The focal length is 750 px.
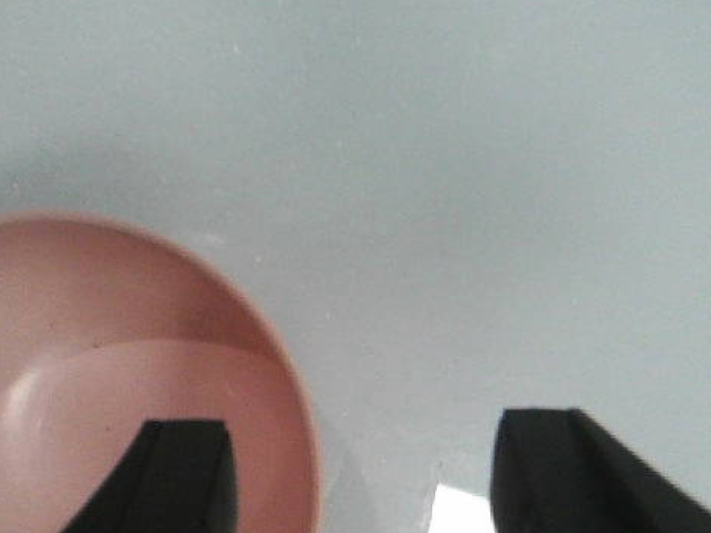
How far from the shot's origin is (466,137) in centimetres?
24.0

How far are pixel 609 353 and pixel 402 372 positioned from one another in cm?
6.5

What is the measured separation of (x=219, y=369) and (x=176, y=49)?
4.06 inches

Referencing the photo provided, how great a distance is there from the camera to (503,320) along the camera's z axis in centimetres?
24.0

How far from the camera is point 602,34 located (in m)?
0.238

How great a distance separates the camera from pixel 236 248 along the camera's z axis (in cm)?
24.3

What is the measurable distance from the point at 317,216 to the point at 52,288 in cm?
8.4

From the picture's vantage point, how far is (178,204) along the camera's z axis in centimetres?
24.3

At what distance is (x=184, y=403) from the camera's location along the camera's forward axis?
23.1 centimetres

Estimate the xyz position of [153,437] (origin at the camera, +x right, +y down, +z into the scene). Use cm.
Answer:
(-2.8, 2.3, 10.3)

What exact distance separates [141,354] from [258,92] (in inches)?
3.57

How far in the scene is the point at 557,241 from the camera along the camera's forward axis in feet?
0.786

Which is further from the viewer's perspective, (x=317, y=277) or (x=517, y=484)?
(x=317, y=277)

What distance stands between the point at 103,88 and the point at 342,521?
0.519 ft

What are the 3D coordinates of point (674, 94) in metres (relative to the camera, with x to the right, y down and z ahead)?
(0.099, -0.053, 0.237)

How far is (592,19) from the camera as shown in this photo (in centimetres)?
23.8

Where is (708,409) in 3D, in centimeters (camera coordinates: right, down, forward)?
(10.9, 4.4, 23.7)

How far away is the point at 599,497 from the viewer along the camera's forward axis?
3.68 inches

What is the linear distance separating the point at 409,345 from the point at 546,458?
0.141 m

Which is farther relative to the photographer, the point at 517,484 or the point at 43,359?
the point at 43,359
